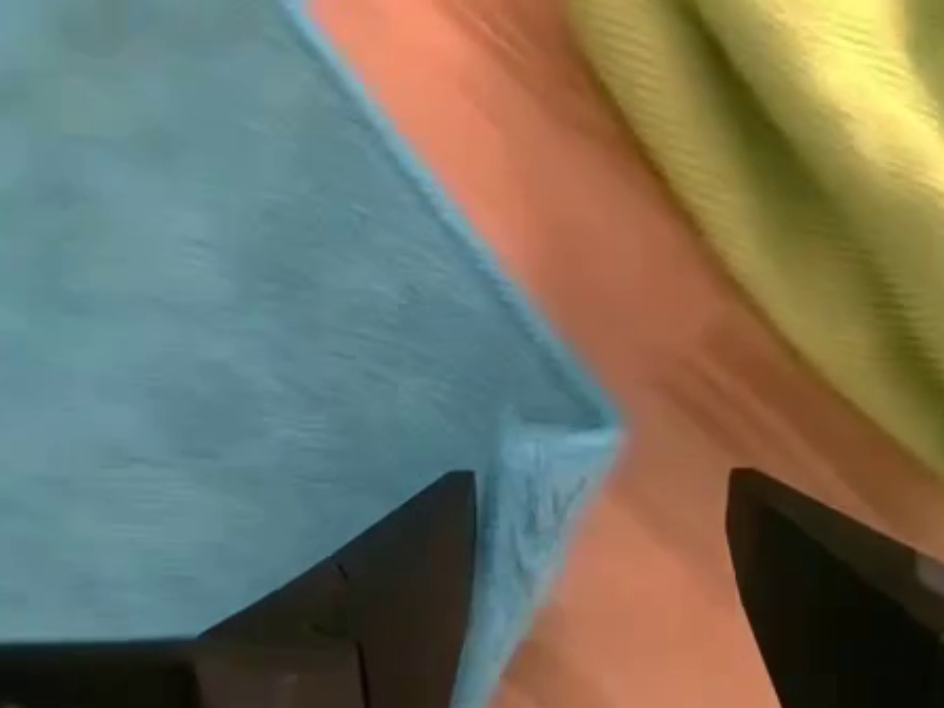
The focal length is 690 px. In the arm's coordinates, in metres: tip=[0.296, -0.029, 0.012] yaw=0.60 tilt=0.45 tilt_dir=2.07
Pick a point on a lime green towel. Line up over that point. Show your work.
Lime green towel: pixel (934, 251)
Going straight down, the gripper lands at: (593, 489)
Error right in the image ≈ 0.048 m
Error up in the image ≈ 0.039 m
Image right, in the arm's axes = (cos(yaw), sin(yaw)) = (cos(0.60), sin(0.60)) = (0.825, 0.565)
Image up, in the arm's axes = (-sin(yaw), cos(yaw)) = (-0.565, 0.825)
Move = error right × image right + error up × image up = 0.048 × (0.825, 0.565) + 0.039 × (-0.565, 0.825) = (0.018, 0.059) m
New position = tip + move = (0.296, -0.029) + (0.018, 0.059) = (0.314, 0.030) m
Length of the move = √(0.018² + 0.059²) = 0.062 m
Lined up already (within 0.02 m)? 0.062 ≥ 0.02, so no
